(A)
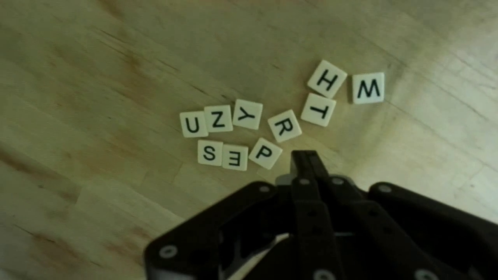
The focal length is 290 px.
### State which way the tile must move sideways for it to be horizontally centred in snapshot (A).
left

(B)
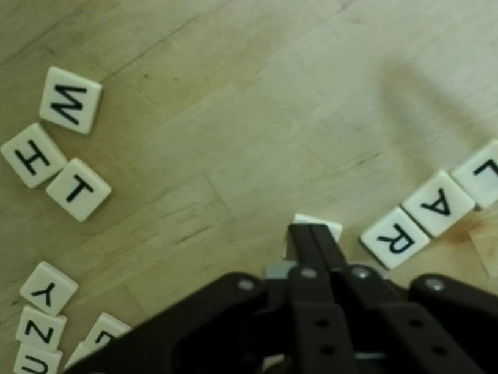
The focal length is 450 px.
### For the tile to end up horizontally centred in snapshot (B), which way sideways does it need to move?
right

